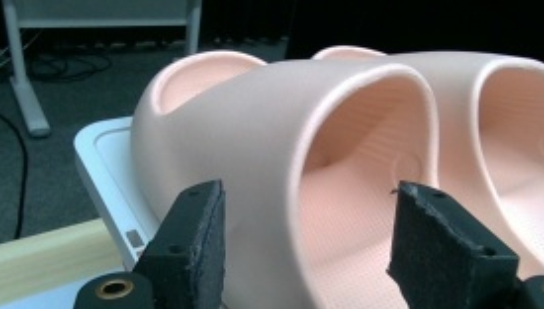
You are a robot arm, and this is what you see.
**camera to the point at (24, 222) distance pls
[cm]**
122.2

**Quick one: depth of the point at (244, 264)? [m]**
0.139

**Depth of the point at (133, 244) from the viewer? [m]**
0.168

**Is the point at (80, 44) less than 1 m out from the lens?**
no

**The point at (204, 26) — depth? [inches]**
95.6

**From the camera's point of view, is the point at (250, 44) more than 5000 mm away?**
no

